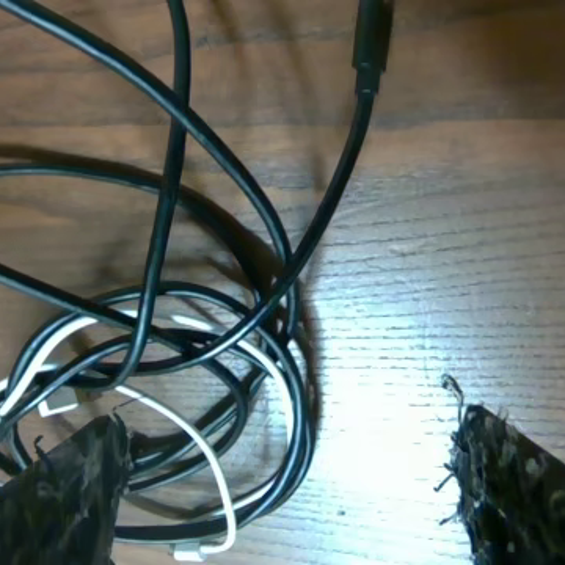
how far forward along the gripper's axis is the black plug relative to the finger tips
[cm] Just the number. 9
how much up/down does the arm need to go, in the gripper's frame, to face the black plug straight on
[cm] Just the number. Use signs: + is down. -7
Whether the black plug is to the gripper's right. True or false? true
